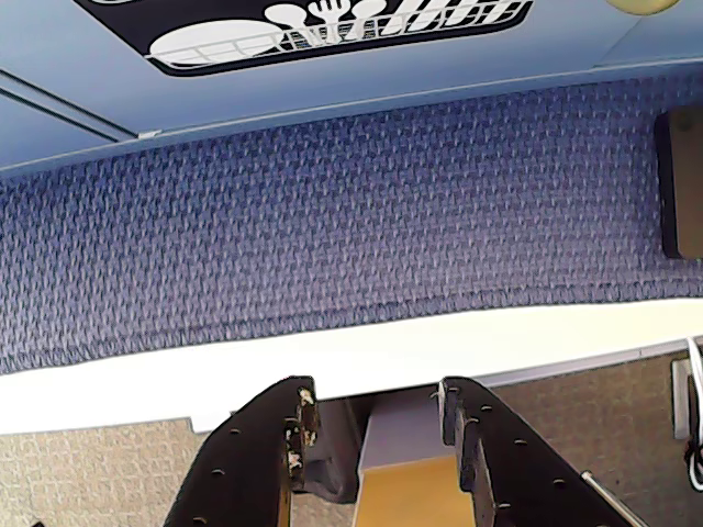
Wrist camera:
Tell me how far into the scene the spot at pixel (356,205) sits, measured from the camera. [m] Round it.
approx. 0.36 m

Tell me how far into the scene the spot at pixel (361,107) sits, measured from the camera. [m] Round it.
approx. 0.35 m

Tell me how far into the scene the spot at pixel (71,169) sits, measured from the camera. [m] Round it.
approx. 0.36 m

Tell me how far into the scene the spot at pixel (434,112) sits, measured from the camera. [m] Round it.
approx. 0.36 m

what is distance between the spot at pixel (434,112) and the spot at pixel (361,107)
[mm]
approx. 37 mm

